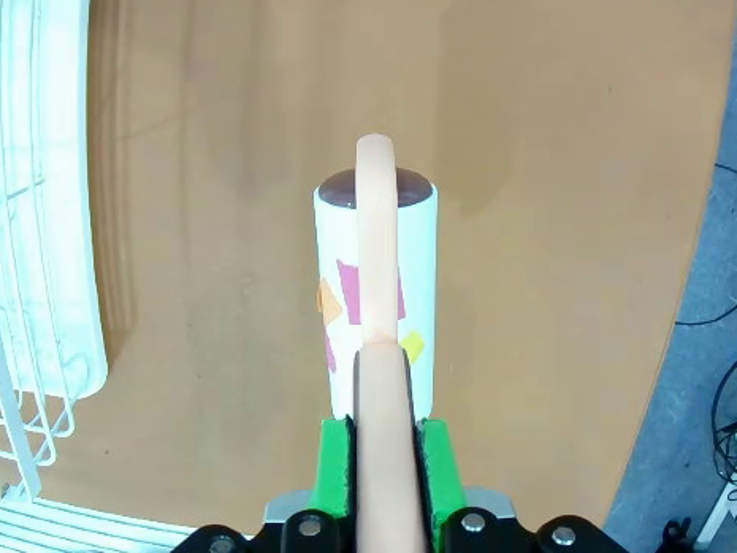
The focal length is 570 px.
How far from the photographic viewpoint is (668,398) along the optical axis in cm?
130.3

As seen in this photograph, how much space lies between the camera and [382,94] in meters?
0.337

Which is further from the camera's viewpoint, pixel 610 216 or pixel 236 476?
pixel 236 476

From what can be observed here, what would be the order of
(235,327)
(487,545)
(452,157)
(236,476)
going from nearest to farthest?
(487,545) < (452,157) < (235,327) < (236,476)

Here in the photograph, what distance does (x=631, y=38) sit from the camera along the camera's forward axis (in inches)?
12.20

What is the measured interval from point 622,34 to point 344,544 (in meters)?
0.328

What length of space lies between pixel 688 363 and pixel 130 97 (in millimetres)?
1365

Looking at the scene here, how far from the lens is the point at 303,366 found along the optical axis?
40.4cm

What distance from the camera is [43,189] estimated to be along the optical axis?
1.203 ft

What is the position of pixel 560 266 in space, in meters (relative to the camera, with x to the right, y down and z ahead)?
(0.126, -0.007, 0.365)

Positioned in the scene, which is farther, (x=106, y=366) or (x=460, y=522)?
(x=106, y=366)

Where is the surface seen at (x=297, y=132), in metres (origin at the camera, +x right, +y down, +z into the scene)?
(-0.045, -0.090, 0.349)

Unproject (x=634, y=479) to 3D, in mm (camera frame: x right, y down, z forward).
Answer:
(736, 554, 1400)

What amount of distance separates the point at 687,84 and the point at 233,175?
0.980ft

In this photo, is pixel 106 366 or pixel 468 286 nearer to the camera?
pixel 468 286

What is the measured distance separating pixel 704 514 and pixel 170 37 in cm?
180.9

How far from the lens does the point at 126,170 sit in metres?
0.364

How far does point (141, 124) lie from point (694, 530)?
5.990ft

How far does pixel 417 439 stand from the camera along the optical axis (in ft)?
0.473

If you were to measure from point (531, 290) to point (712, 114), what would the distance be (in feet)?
0.571

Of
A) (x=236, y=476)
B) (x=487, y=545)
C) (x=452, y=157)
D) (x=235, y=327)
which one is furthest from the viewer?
(x=236, y=476)

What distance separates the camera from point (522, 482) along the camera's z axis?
425 mm

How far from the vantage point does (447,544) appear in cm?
10.3
